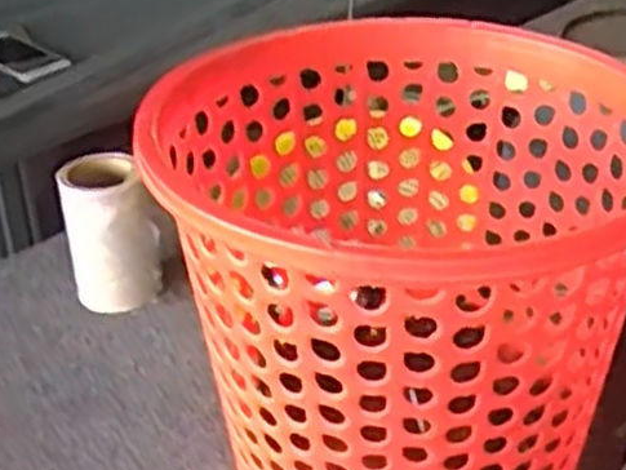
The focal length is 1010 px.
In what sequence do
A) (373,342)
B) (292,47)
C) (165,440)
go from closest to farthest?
(373,342) < (292,47) < (165,440)

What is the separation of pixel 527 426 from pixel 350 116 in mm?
230

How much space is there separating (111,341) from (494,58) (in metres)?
0.344

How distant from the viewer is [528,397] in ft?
1.402

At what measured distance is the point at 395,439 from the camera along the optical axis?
1.415 ft

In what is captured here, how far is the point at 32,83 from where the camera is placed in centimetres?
130.5

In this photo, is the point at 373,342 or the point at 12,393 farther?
the point at 12,393

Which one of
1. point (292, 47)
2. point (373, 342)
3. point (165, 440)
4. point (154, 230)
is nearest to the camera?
point (373, 342)

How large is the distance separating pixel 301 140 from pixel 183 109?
98 mm

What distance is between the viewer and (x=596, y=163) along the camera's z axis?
533mm

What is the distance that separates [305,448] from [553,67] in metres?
0.247

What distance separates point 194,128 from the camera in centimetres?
51.9

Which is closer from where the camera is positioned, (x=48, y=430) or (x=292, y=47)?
(x=292, y=47)

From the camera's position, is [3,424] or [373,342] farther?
[3,424]

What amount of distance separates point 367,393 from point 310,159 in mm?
205

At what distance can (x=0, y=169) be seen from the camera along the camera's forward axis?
48.53 inches

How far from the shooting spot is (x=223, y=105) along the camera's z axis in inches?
21.06

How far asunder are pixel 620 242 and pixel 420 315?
8.6cm

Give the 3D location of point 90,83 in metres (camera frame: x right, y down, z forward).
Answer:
(-0.275, -0.188, 1.308)

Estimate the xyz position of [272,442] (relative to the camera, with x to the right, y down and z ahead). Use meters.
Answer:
(-0.019, 0.097, 0.473)

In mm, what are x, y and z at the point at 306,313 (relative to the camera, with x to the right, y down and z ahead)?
(-2, 31, 399)

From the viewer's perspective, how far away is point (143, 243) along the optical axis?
0.749m

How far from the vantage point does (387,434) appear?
16.93 inches
